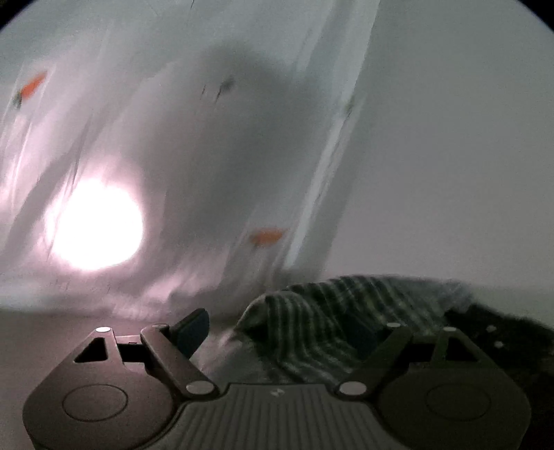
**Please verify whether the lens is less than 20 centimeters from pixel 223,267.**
no

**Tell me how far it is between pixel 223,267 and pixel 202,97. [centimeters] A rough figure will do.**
Around 24 centimeters.

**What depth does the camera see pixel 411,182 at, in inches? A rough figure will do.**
Its depth is about 12 inches.

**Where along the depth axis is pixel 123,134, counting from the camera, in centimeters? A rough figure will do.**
23 centimeters.

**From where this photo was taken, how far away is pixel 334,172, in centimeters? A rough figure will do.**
39 centimeters.

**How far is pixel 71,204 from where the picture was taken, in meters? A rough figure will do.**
0.24 meters, roughly.

